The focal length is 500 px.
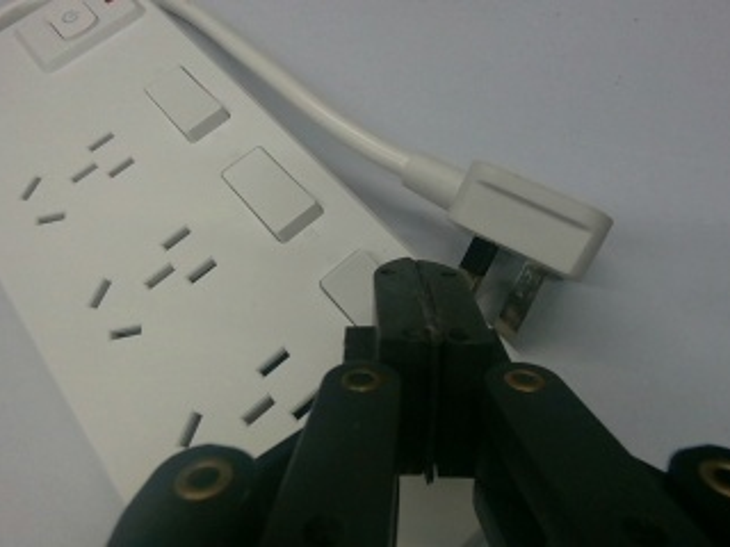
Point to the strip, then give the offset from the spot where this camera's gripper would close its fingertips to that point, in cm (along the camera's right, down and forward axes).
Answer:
[115, 229], offset (-7.8, -1.9, 2.4)

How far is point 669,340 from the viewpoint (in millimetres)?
134

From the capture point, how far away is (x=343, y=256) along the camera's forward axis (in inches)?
4.94

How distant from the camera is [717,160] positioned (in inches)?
6.06

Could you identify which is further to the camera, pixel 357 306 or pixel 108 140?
pixel 108 140

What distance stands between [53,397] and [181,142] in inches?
3.29

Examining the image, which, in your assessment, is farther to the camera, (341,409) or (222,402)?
(222,402)

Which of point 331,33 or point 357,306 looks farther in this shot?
point 331,33

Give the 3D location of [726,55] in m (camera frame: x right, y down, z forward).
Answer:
(0.126, -0.076, 0.169)

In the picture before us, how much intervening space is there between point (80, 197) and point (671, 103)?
18.8 cm

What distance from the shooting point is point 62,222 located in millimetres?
139

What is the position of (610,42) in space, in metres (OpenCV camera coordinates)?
(0.088, -0.084, 0.176)

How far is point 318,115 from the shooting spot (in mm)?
151

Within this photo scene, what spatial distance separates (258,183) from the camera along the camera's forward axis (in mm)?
136

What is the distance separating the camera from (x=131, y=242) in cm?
13.4

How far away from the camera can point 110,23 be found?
0.544ft

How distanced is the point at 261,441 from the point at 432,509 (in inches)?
1.65

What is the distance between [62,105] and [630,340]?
18.4cm
